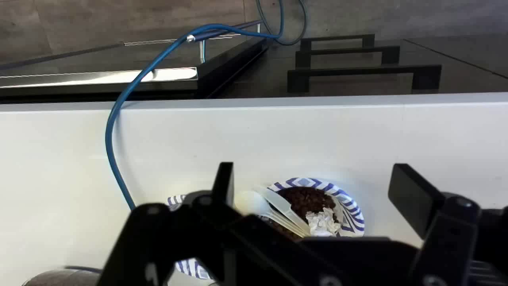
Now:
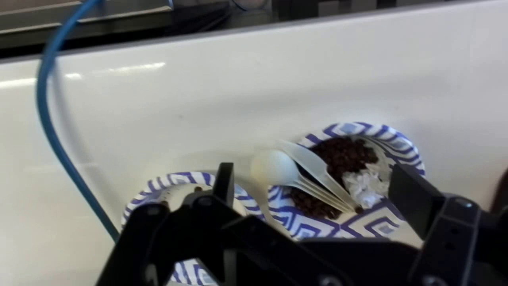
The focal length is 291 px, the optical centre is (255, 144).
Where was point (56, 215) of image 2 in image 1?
[107, 209]
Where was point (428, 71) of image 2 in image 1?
[371, 148]
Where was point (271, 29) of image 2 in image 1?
[259, 107]
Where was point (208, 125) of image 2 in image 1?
[213, 163]
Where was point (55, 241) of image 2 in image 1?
[104, 226]
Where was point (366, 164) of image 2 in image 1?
[324, 208]
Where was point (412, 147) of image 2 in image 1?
[351, 202]
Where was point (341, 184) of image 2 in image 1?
[304, 220]
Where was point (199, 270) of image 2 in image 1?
[197, 265]
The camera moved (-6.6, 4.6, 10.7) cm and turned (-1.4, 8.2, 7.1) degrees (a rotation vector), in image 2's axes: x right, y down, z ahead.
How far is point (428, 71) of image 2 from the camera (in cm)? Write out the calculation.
Match in image 1: (371, 148)
Lens distortion: small
Without the rotation = (371, 148) rotated by (1.4, -8.2, -7.1) degrees = (324, 130)
Disparity in x = 324 - 428 = -104 px
Pixels from centre = 324 - 255 = 69 px
Depth = (focal length * move right - pixels from centre * move ahead) / disparity = (291 * (-6.6) - 69 * 10.7) / (-104) = (-1920.6 - 738.3) / (-104) = -2658.9 / (-104) = 25.6 cm
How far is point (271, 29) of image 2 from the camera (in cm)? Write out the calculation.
Match in image 1: (259, 107)
Lens distortion: small
Without the rotation = (259, 107) rotated by (1.4, -8.2, -7.1) degrees = (212, 102)
Disparity in y = 102 - 29 = 73 px
Pixels from centre = 102 - 144 = -42 px
Depth = (focal length * move down - pixels from centre * move ahead) / disparity = (291 * 4.6 - (-42) * 10.7) / 73 = (1338.6 - (-449.4)) / 73 = 1788 / 73 = 24.5 cm
